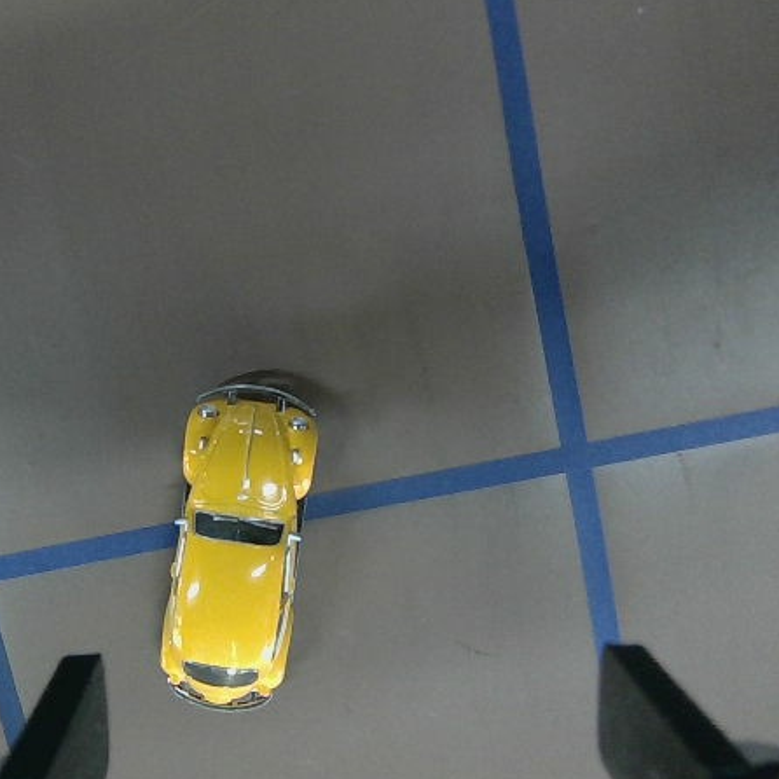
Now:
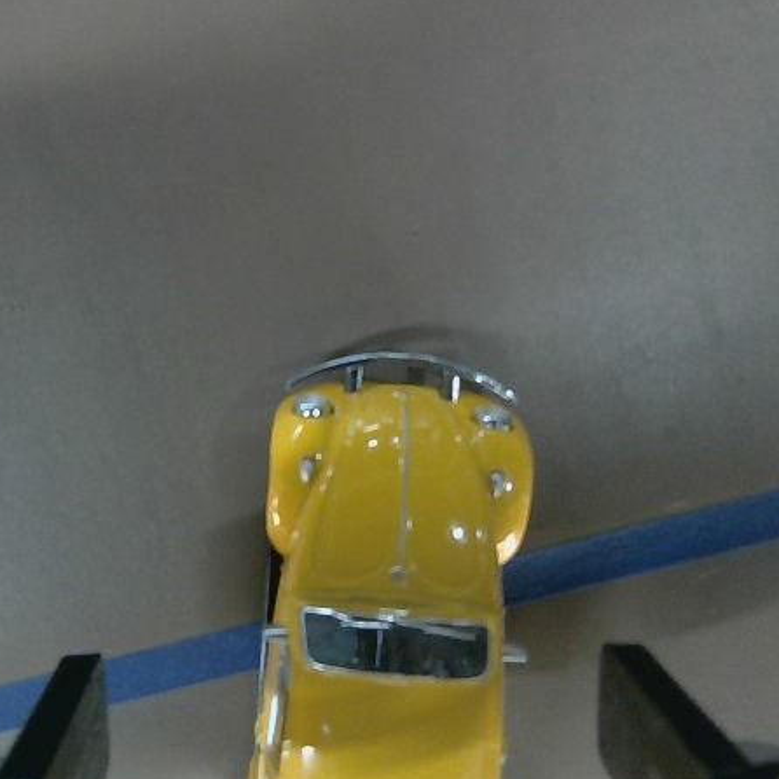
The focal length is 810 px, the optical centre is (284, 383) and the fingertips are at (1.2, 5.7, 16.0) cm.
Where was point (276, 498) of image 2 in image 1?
[187, 456]
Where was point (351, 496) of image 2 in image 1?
[223, 458]
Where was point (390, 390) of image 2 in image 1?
[249, 404]
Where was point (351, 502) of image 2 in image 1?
[223, 460]
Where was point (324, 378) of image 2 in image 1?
[216, 396]
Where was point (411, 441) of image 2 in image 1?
[254, 432]
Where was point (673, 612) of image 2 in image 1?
[395, 528]
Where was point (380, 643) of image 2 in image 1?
[231, 528]
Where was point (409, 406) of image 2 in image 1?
[256, 414]
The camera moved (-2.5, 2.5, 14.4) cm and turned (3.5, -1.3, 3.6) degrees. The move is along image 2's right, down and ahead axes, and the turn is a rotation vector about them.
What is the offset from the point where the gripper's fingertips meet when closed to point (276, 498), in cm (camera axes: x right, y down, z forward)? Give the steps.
In image 1: (187, 456)
Lens distortion: small
With the camera's turn undone = (187, 456) rotated by (-3.5, 1.3, -3.6) degrees = (211, 511)
Parallax in x = 211 - 276 = -65 px
Pixels from centre = 211 - 284 = -73 px
Depth = (focal length * move right - pixels from centre * move ahead) / parallax = (810 * (-2.5) - (-73) * 14.4) / (-65) = (-2025 - (-1051.2)) / (-65) = -973.8 / (-65) = 15.0 cm
Right of the camera = (x - centre x) * depth / focal length = (276 - 284) * 15.0 / 810 = -0.1 cm
Down from the camera = (y - centre y) * depth / focal length = (498 - 383) * 15.0 / 810 = 2.1 cm
From the fingertips = (right, down, depth) - fingertips = (-0.1, 2.1, 15.0) - (1.2, 5.7, 16.0) = (-1.3, -3.6, -1.0) cm
If I closed now, would that point be between the fingertips? no
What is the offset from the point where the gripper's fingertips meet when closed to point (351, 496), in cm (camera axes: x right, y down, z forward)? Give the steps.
In image 1: (223, 458)
Lens distortion: small
With the camera's turn undone = (223, 458) rotated by (-3.5, 1.3, -3.6) degrees = (247, 511)
Parallax in x = 247 - 351 = -104 px
Pixels from centre = 247 - 284 = -37 px
Depth = (focal length * move right - pixels from centre * move ahead) / parallax = (810 * (-2.5) - (-37) * 14.4) / (-104) = (-2025 - (-532.8)) / (-104) = -1492.2 / (-104) = 14.3 cm
Right of the camera = (x - centre x) * depth / focal length = (351 - 284) * 14.3 / 810 = 1.2 cm
Down from the camera = (y - centre y) * depth / focal length = (496 - 383) * 14.3 / 810 = 2.0 cm
From the fingertips = (right, down, depth) - fingertips = (1.2, 2.0, 14.3) - (1.2, 5.7, 16.0) = (0.0, -3.7, -1.7) cm
If I closed now, would that point be between the fingertips? no
